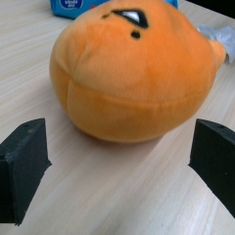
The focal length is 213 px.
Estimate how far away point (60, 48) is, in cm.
14.8
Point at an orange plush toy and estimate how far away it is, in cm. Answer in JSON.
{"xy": [133, 73], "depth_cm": 13.2}
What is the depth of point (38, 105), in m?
0.212
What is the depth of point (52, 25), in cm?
32.5
